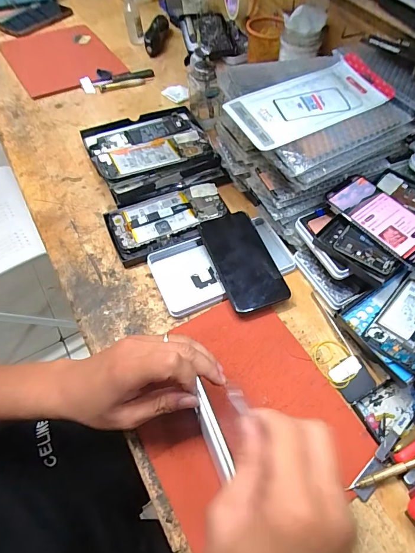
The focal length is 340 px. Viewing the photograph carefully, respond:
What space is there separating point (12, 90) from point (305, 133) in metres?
0.583

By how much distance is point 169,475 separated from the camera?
1.078 ft

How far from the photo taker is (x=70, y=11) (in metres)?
0.865

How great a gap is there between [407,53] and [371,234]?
8.98 inches

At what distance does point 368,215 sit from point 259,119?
17.3cm

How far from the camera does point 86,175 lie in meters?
0.572

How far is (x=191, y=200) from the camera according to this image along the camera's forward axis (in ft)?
1.694

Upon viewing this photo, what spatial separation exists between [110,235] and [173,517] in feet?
1.171

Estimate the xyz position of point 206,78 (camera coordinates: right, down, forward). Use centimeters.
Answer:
(0.4, -31.8, 56.7)

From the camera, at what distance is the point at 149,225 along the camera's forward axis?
0.490 m

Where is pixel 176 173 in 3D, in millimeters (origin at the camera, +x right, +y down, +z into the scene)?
(-42, -154, 531)

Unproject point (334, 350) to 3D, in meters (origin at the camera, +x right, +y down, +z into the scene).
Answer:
(0.156, 0.092, 0.390)

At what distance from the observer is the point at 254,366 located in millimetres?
383

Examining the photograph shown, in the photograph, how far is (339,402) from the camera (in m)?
0.351

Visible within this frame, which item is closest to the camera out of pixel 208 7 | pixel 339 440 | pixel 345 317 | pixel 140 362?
pixel 140 362

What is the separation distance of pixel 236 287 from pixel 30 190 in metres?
0.363

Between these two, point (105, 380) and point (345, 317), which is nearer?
point (105, 380)

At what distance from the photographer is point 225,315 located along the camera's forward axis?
16.62 inches

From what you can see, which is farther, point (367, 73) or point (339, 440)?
point (367, 73)

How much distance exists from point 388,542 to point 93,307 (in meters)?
0.402

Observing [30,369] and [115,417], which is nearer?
[115,417]

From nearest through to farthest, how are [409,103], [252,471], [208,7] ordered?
[252,471] < [409,103] < [208,7]

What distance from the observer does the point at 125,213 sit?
50.5 cm
